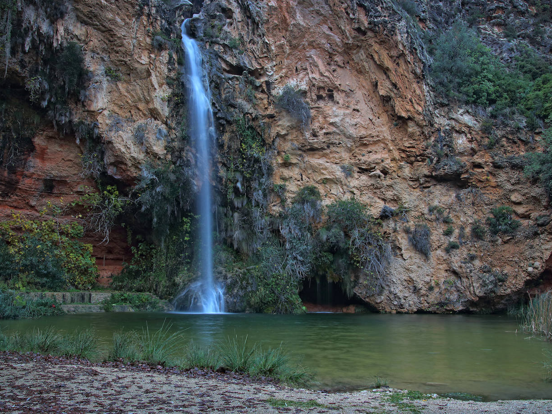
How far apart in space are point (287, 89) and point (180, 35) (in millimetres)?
5446

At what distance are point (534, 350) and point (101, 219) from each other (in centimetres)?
1528

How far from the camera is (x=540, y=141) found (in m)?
18.0

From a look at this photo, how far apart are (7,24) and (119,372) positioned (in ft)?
50.3

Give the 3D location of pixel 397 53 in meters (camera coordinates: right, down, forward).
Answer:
(5.55, -7.00, 18.87)

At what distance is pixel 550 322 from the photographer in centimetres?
928

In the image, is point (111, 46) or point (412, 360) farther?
point (111, 46)

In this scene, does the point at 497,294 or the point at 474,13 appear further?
the point at 474,13

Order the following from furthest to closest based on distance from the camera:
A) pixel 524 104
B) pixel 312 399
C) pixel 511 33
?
pixel 511 33, pixel 524 104, pixel 312 399

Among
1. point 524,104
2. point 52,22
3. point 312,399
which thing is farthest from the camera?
point 524,104

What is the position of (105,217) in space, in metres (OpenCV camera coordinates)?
(-6.99, 0.44, 17.08)

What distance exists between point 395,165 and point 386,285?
5578mm

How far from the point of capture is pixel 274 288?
1622 cm

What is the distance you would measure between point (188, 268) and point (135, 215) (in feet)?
10.8

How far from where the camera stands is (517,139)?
59.7ft

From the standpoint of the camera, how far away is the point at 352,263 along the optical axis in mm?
17246

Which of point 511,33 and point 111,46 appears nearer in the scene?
point 111,46

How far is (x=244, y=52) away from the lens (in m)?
19.5

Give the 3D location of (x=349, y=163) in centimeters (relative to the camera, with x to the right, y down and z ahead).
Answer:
(339, -199, 1907)

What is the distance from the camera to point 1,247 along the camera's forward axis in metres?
14.6

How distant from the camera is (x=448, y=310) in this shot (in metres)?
16.8

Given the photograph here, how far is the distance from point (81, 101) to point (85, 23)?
3104 millimetres

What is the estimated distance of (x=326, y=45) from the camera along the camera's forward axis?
19.8 meters
